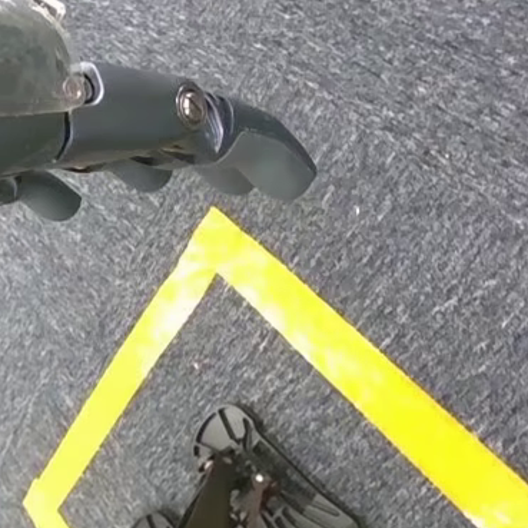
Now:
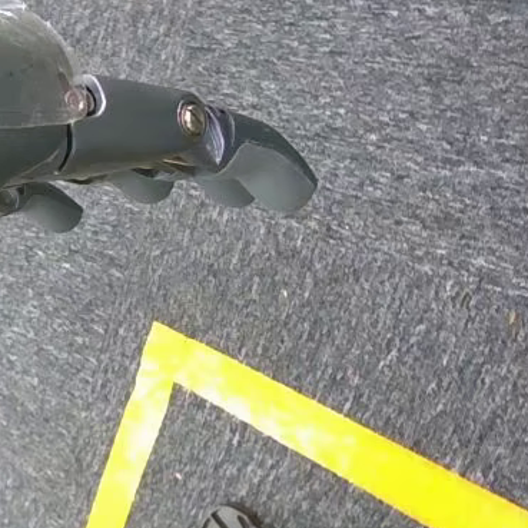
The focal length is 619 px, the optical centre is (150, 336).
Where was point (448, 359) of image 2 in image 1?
[508, 323]
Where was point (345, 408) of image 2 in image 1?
[383, 344]
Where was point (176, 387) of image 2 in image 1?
[217, 278]
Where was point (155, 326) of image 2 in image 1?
[212, 212]
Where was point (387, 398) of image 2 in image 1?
[430, 345]
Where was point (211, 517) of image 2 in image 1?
[217, 412]
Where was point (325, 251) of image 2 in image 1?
[415, 176]
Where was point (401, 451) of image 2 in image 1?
[426, 400]
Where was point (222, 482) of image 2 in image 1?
[237, 383]
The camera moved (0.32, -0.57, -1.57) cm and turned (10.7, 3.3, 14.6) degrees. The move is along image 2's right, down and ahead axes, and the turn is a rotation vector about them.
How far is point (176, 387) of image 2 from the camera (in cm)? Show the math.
Same point in image 1: (217, 278)
Lens distortion: small
Without the rotation = (217, 278) rotated by (-10.7, -3.3, -14.6) degrees = (179, 382)
Disparity in y = 382 - 387 = -5 px, too small to triangulate
Depth by eye: about 56.5 cm
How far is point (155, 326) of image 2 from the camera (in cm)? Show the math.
Same point in image 1: (212, 212)
Lens distortion: small
Without the rotation = (212, 212) rotated by (-10.7, -3.3, -14.6) degrees = (158, 321)
Disparity in y = 321 - 326 = -5 px, too small to triangulate
Depth by eye: about 58.0 cm
